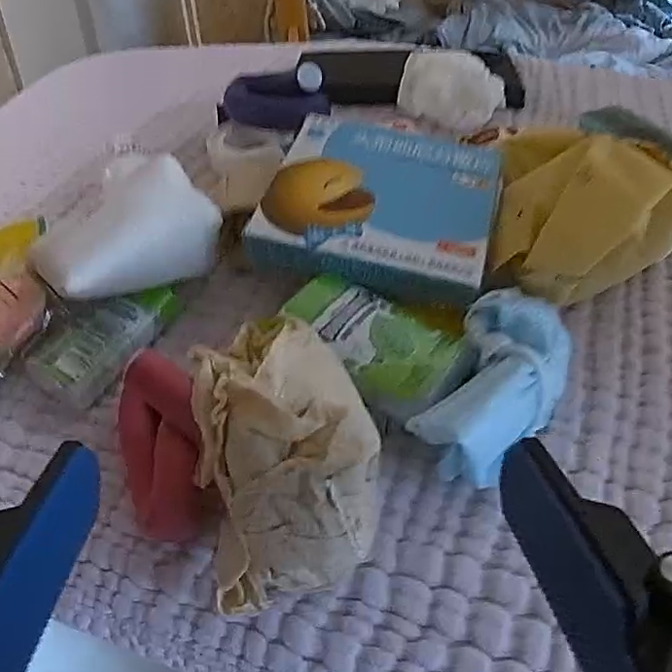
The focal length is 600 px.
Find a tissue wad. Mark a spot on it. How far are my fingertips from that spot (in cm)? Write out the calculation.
Where the fingertips would meet: pixel (311, 466), depth ~ 12.9 cm
Tissue wad: pixel (293, 444), depth ~ 13.2 cm
Forward = object depth - fingertip depth = 13.2 - 12.9 = 0.3 cm
Right of the fingertips ~ -0.4 cm
Down from the fingertips ~ -0.4 cm
Straight-line distance = sqrt(forward**2 + right**2 + down**2) = sqrt(0.3**2 + (-0.4)**2 + (-0.4)**2) = 0.6 cm
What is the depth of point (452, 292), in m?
0.205
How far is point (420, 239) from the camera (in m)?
0.212
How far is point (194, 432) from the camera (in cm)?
16.3
